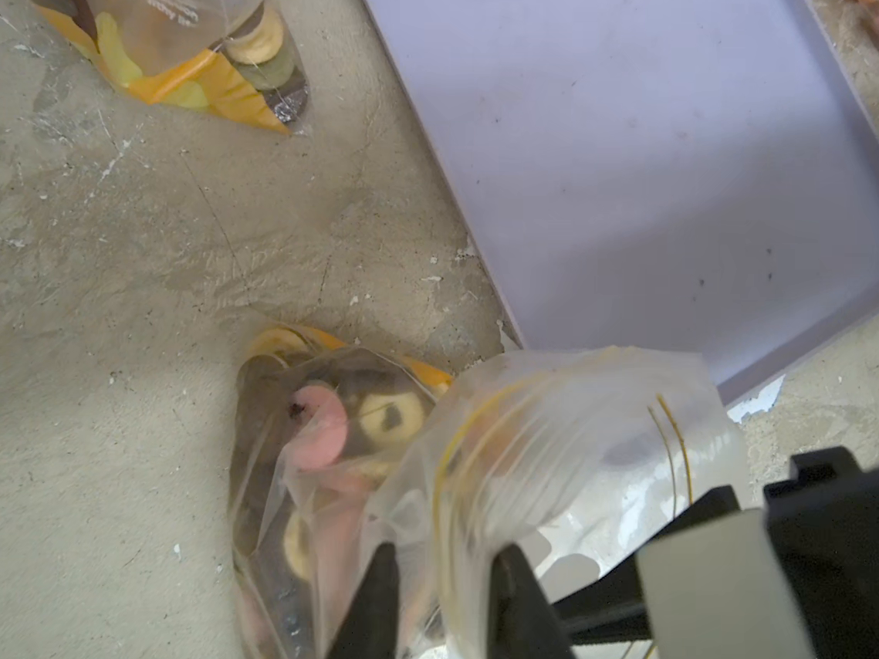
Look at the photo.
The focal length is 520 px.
Prompt: To extend this photo's scene beyond the cookies, continuing away from the gripper, should I add canvas on the right or left edge?
Response: left

Prompt: For 'the gripper does not have the cookies on its ___ side' to be accurate in the camera view, which word goes in the blank, right or left?
Response: right

